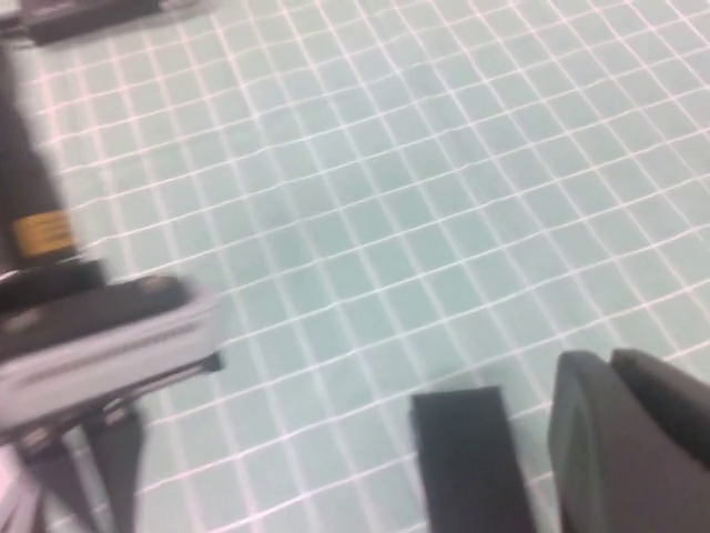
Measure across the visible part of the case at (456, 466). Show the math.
Real size ≈ 6.8 cm
Opposite edges: (421, 474), (516, 455)
Size in the image = √((516 - 421)² + (474 - 455)²) = 97 px
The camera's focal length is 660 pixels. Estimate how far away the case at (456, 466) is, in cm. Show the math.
Distance from the camera = focal length × real size / size in the image = 660 × 6.8 / 97 = 46.3 cm
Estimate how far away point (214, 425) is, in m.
0.526
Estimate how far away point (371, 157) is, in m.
0.669
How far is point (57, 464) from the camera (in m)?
0.282
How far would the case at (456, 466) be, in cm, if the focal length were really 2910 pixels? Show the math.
Distance from the camera = focal length × real size / size in the image = 2910 × 6.8 / 97 = 204.0 cm
